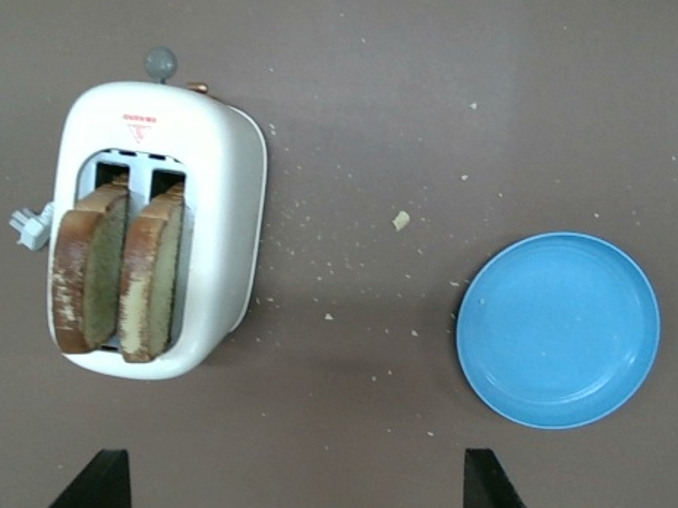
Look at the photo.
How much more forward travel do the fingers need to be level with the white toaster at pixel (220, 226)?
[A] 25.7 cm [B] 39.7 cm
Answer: A
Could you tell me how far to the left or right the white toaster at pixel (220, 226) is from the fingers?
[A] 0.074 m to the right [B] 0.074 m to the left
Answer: B
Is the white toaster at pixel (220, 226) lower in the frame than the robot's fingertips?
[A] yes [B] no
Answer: B
